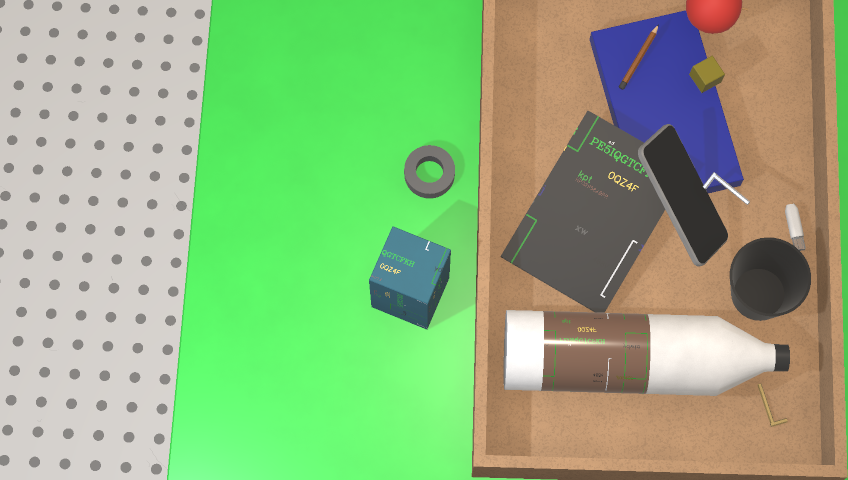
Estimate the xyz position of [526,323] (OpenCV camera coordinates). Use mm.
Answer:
(111, 91, 2135)

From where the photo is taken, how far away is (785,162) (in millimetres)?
2272

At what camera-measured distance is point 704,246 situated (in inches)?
86.54

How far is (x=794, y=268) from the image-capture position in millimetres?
2187

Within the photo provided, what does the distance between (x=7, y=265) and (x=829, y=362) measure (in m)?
1.334

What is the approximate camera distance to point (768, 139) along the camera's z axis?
89.73 inches

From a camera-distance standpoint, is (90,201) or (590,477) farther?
(90,201)

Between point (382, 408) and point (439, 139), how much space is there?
0.323 m

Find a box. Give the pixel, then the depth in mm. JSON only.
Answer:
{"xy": [666, 92], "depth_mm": 2266}

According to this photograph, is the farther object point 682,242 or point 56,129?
point 56,129

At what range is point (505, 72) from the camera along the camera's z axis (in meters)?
2.300

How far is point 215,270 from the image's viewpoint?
223.8 cm

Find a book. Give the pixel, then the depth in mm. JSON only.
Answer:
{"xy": [589, 216], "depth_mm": 2219}

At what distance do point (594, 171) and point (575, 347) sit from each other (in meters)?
0.221

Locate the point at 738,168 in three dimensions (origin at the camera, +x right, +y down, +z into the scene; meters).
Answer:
(0.359, -0.082, 2.242)

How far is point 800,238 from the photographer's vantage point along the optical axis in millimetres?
2235

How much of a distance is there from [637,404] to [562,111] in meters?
0.355

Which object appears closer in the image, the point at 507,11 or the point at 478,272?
the point at 478,272

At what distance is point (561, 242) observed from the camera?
2217 millimetres
